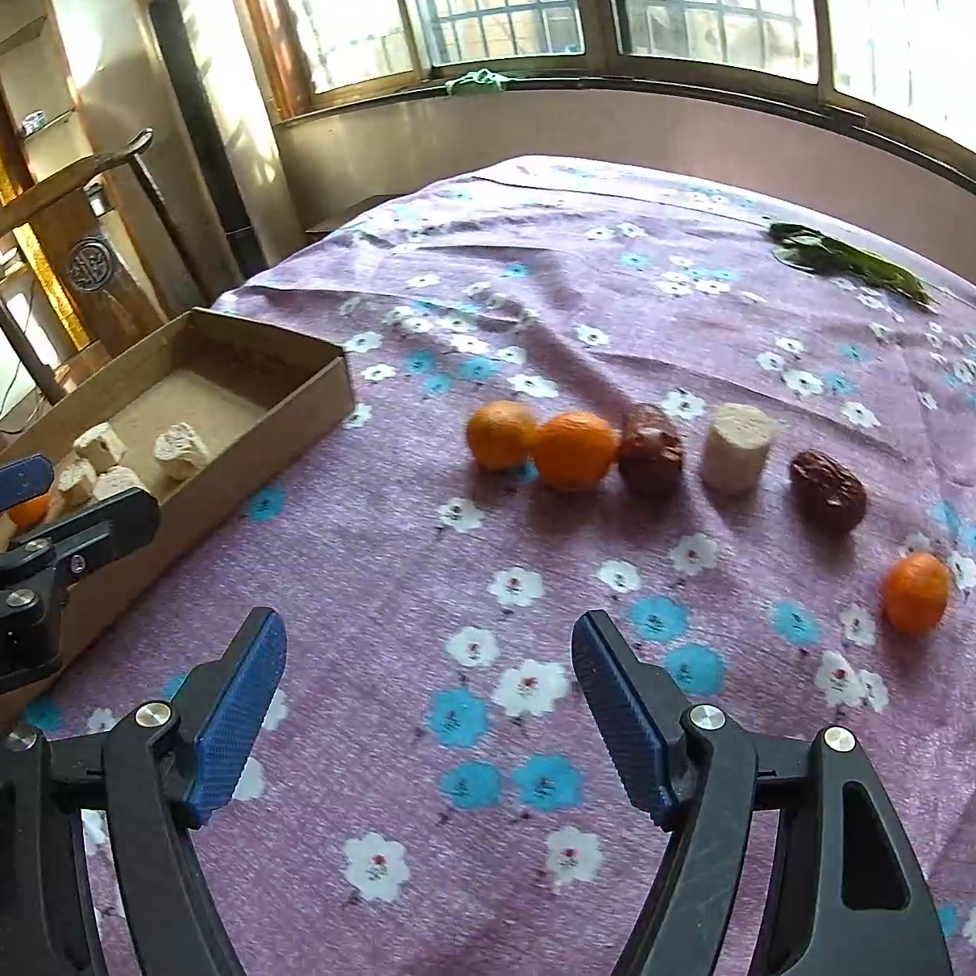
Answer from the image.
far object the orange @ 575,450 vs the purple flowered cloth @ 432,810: the orange
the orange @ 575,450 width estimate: 0.035 m
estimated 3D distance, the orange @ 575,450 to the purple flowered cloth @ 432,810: 0.145 m
